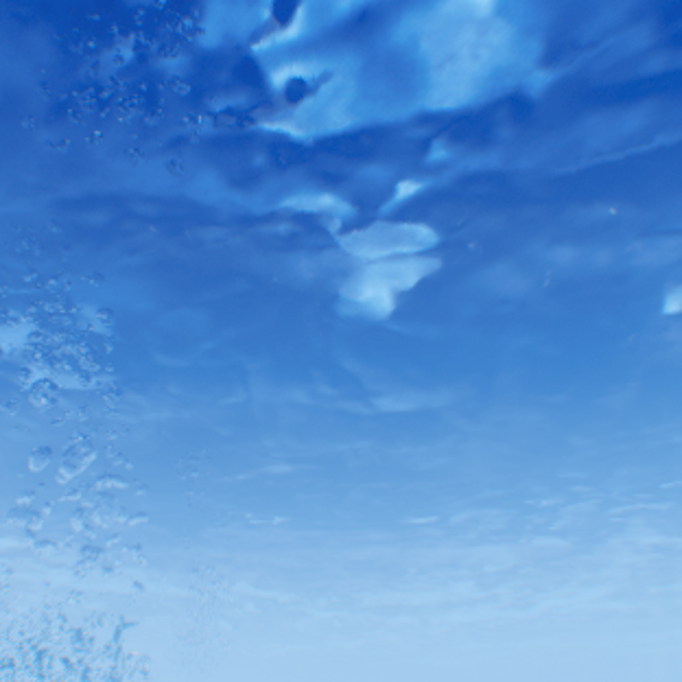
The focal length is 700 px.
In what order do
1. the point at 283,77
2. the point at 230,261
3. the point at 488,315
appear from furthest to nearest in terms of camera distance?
the point at 488,315, the point at 230,261, the point at 283,77

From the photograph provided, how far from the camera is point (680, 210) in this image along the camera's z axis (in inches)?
484

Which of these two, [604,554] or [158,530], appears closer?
[158,530]

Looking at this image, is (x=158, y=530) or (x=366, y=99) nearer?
(x=366, y=99)

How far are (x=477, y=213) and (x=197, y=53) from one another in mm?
5281

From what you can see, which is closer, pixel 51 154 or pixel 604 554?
pixel 51 154

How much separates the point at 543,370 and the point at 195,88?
10988mm

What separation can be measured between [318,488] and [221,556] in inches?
415

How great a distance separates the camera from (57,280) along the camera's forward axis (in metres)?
12.5

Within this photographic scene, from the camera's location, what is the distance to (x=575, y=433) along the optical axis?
20661 mm

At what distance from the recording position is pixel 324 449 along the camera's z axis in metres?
20.6

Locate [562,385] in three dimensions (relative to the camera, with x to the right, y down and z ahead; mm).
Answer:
(5287, 1151, 17824)

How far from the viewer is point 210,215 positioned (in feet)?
37.3

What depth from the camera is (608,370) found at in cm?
1726

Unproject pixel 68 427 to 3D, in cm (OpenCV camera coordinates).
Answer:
(-747, 237, 1819)

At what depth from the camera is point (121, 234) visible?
11.6 m

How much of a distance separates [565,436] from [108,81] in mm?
16215

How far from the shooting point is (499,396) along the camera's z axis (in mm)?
18154

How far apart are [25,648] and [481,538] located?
49308 millimetres

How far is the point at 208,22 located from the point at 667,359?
13075 mm

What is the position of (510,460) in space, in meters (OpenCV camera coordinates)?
(5.10, 3.75, 22.28)

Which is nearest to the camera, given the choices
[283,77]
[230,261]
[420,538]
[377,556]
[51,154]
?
[283,77]

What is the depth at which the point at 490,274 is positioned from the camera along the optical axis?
1344cm
